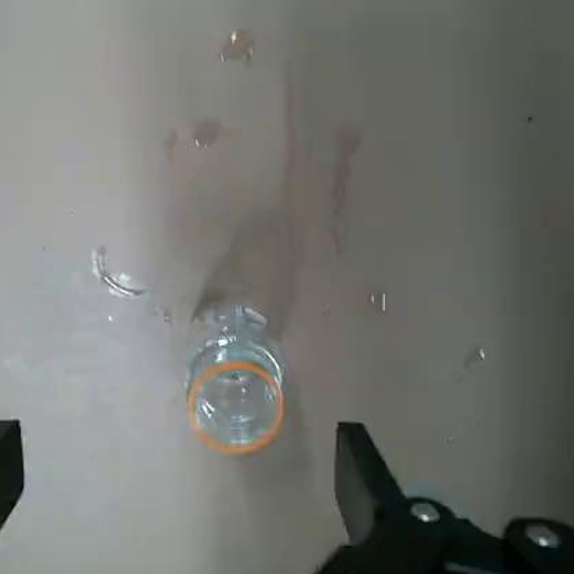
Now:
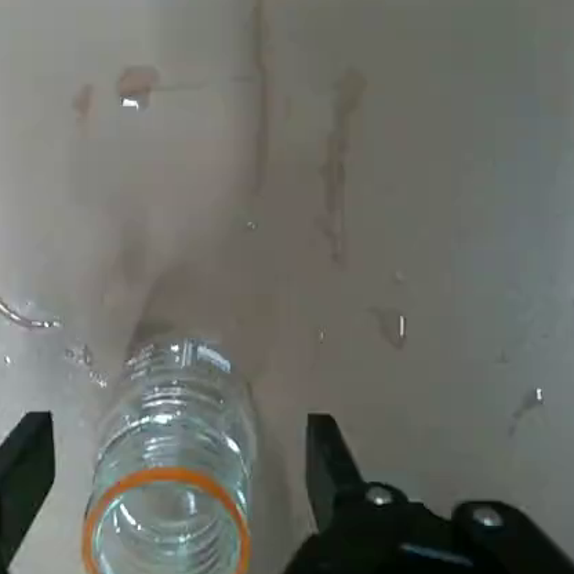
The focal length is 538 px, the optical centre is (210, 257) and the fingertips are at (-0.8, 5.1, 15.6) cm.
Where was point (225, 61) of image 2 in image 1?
[267, 117]
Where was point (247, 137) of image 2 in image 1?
[279, 168]
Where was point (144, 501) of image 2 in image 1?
[223, 384]
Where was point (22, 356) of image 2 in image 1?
[122, 316]
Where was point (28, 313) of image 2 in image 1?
[127, 285]
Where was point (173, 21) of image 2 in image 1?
[232, 90]
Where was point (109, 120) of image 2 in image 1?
[187, 155]
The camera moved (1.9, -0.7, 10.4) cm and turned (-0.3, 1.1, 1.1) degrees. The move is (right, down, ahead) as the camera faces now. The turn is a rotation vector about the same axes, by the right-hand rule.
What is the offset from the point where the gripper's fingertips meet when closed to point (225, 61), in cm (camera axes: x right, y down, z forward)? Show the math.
Match in image 1: (267, 117)
Lens distortion: small
With the camera's turn undone = (267, 117) rotated by (0.3, -1.1, -1.1) degrees = (254, 113)
Disparity in y = 113 - 61 = 52 px
Pixels from centre = 113 - 257 = -144 px
Depth = (focal length · move down - pixels from centre · move ahead) / disparity = (538 · (-0.7) - (-144) · 10.4) / 52 = (-376.6 - (-1497.6)) / 52 = 1121 / 52 = 21.6 cm
Right of the camera = (x - centre x) · depth / focal length = (225 - 210) · 21.6 / 538 = 0.6 cm
Down from the camera = (y - centre y) · depth / focal length = (61 - 257) · 21.6 / 538 = -7.9 cm
Offset = (right, down, depth) - fingertips = (0.6, -7.9, 21.6) - (-0.8, 5.1, 15.6) = (1.4, -13.0, 6.0) cm
If I closed now, would that point be between the fingertips? no
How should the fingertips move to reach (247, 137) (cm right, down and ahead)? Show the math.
Match in image 1: (279, 168)
Lens distortion: small
With the camera's turn undone = (279, 168) rotated by (0.3, -1.1, -1.1) degrees = (267, 164)
Disparity in y = 164 - 137 = 27 px
Pixels from centre = 164 - 257 = -93 px
Depth = (focal length · move down - pixels from centre · move ahead) / disparity = (538 · (-0.7) - (-93) · 10.4) / 27 = (-376.6 - (-967.2)) / 27 = 590.6 / 27 = 21.9 cm
Right of the camera = (x - centre x) · depth / focal length = (247 - 210) · 21.9 / 538 = 1.5 cm
Down from the camera = (y - centre y) · depth / focal length = (137 - 257) · 21.9 / 538 = -4.9 cm
Offset = (right, down, depth) - fingertips = (1.5, -4.9, 21.9) - (-0.8, 5.1, 15.6) = (2.3, -10.0, 6.3) cm
If I closed now, would that point be between the fingertips? no
